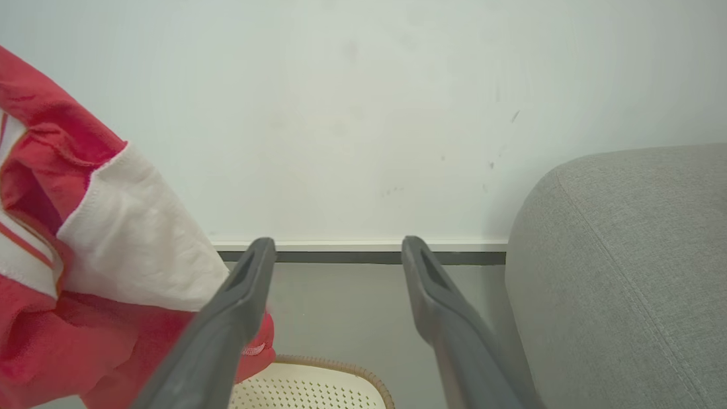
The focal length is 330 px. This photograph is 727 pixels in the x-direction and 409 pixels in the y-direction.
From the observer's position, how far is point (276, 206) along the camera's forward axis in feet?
2.521

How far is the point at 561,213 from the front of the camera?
1.320 ft

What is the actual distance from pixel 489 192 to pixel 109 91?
831 mm

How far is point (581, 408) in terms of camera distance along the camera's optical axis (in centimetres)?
28.4

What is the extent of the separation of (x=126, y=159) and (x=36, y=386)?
126 millimetres

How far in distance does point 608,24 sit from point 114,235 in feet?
2.162

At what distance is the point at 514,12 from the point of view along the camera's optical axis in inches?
20.05

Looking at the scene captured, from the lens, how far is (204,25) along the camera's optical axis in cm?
58.7

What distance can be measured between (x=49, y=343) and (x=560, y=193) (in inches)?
19.87

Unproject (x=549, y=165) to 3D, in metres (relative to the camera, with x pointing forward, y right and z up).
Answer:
(0.616, 0.345, 0.071)

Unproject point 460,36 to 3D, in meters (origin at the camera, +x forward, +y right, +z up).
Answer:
(0.537, 0.153, 0.264)

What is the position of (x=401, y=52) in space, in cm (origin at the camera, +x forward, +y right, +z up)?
(56.2, 6.3, 25.1)

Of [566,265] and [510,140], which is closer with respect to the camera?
[566,265]

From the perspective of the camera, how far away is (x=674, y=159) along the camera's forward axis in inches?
15.19

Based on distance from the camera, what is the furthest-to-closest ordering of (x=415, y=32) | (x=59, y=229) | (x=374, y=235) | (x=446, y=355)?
1. (x=374, y=235)
2. (x=415, y=32)
3. (x=59, y=229)
4. (x=446, y=355)

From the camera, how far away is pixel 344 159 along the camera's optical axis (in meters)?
0.676

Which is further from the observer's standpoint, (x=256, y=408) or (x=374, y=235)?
(x=374, y=235)

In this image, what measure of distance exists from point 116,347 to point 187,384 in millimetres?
185

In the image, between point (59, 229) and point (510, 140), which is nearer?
point (59, 229)

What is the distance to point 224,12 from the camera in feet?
1.873

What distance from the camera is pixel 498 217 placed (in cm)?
68.6

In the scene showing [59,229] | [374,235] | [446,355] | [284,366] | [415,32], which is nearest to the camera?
[446,355]

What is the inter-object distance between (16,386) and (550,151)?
28.20 inches
